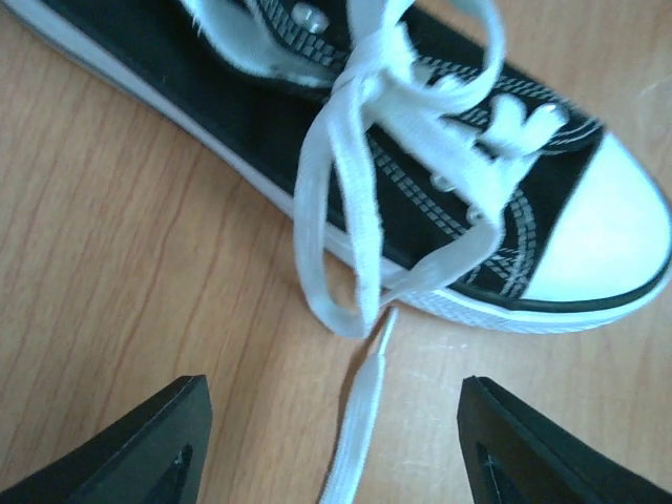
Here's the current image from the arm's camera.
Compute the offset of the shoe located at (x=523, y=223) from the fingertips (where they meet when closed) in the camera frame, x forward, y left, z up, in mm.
(33, -59, 44)
